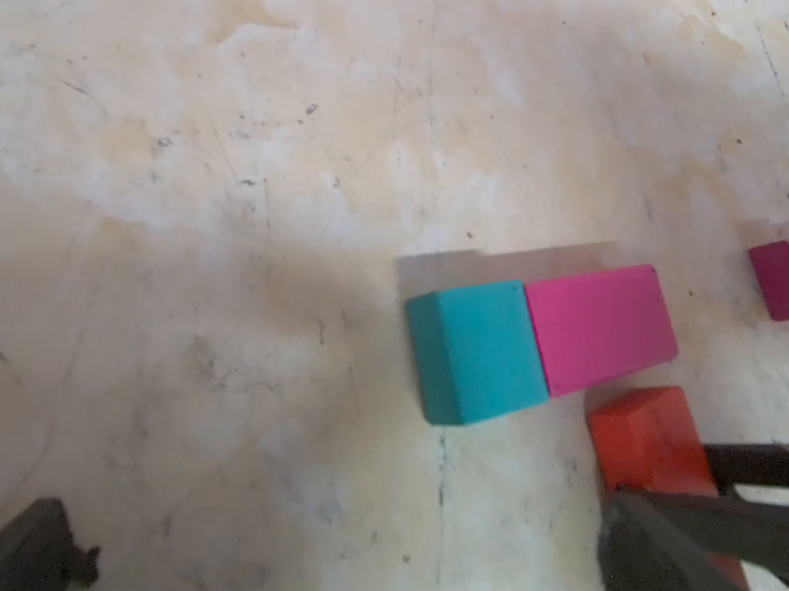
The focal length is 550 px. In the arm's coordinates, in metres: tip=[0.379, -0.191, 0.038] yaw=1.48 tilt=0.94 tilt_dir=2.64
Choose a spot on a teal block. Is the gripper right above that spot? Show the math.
Teal block: at (473, 336)
Going straight down, the gripper lands at: (271, 511)
Gap right in the image ≈ 0.045 m
Gap up in the image ≈ 0.035 m
Image right, in the arm's axes = (cos(yaw), sin(yaw)) = (cos(1.48), sin(1.48)) = (0.091, 0.996)
Image up, in the arm's axes = (-sin(yaw), cos(yaw)) = (-0.996, 0.091)
Move = gap right · image right + gap up · image up = 0.045 · (0.091, 0.996) + 0.035 · (-0.996, 0.091) = (-0.031, 0.048) m
New position = tip + move = (0.379, -0.191) + (-0.031, 0.048) = (0.348, -0.143) m
Length of the move = √((-0.031)² + 0.048²) = 0.057 m
Lined up (within 0.02 m)? 0.057 ≥ 0.02, so no
